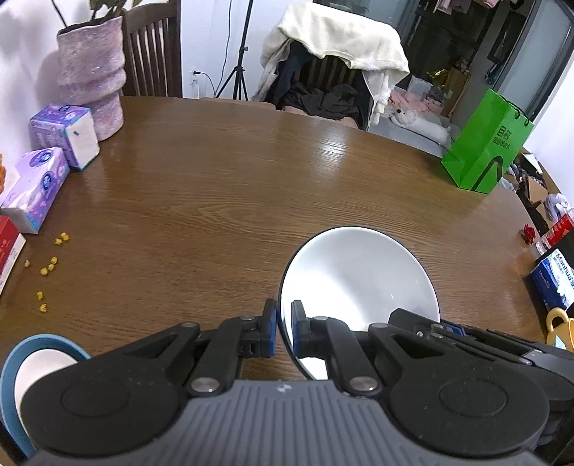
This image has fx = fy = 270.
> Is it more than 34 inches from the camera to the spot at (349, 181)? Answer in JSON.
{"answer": false}
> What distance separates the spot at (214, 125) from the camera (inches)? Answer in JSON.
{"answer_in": 20.7}
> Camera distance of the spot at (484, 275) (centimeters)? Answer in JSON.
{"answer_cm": 44.4}
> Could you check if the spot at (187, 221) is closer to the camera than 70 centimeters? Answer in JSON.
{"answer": true}
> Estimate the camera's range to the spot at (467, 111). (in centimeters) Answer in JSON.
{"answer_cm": 280.9}
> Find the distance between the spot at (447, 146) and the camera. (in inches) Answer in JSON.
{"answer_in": 100.9}
